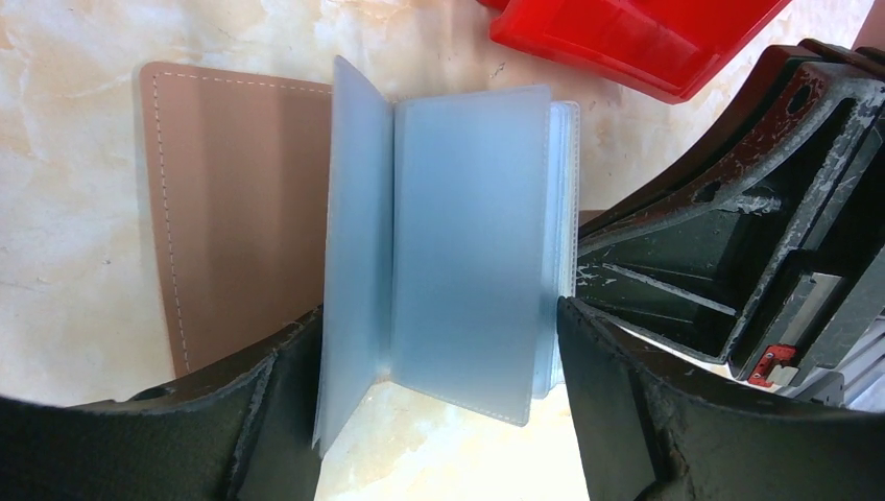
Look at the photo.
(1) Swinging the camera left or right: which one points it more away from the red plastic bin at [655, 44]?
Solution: left
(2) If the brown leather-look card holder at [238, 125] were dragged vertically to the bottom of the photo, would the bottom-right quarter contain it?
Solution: no
